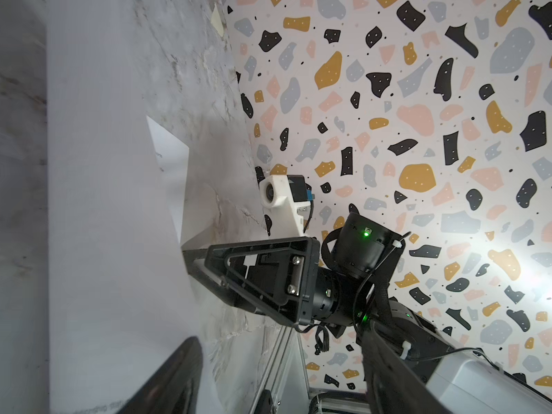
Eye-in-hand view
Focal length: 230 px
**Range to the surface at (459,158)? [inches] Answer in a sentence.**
The surface at (459,158) appears at a camera distance of 16.6 in.

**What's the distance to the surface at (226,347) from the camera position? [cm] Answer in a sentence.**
The surface at (226,347) lies at roughly 30.0 cm from the camera.

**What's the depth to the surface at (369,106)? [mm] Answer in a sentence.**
From where the picture was taken, the surface at (369,106) is about 437 mm away.

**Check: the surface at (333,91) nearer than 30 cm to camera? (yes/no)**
No.

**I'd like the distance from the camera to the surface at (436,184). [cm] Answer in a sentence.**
Relative to the camera, the surface at (436,184) sits at a depth of 44.0 cm.

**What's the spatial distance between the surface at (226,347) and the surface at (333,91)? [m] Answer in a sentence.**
Measured point to point, the surface at (226,347) and the surface at (333,91) are 0.440 m apart.

